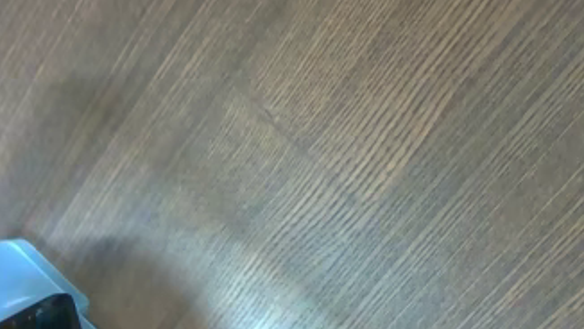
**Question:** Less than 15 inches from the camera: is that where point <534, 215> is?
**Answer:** Yes

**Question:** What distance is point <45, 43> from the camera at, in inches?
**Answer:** 15 inches

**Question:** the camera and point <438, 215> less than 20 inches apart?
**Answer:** Yes

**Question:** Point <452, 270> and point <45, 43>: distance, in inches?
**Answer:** 11 inches

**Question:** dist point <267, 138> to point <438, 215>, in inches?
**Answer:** 4 inches

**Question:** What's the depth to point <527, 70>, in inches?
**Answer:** 10 inches

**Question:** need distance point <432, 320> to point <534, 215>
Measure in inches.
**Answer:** 3 inches

